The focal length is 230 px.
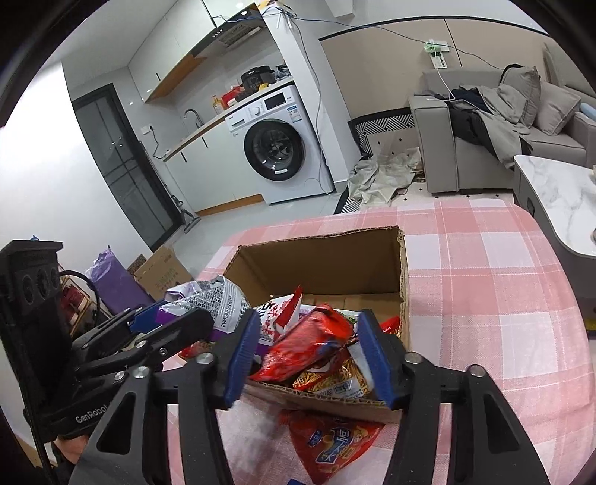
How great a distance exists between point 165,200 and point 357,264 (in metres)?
2.84

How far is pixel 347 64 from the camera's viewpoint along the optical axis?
136.9cm

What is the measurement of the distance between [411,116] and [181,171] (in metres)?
2.41

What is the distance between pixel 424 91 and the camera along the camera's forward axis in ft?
4.12

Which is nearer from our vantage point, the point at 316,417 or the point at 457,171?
the point at 316,417

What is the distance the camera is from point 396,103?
4.846ft

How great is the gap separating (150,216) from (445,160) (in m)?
2.87

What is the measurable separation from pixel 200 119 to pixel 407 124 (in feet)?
7.25

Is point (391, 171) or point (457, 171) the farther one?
point (391, 171)

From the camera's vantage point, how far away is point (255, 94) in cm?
136.0

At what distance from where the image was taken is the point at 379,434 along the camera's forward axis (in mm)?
166

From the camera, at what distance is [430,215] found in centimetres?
38.2

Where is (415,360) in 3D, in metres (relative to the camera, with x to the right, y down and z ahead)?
(0.039, 0.038, 0.071)

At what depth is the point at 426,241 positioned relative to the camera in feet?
1.11

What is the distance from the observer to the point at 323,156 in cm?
159.9

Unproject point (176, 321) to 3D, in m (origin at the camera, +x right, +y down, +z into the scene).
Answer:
(-0.095, 0.046, 0.140)

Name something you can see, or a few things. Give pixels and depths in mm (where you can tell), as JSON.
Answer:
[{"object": "open cardboard box", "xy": [321, 261], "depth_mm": 274}, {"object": "red snack bag", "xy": [309, 342]}]
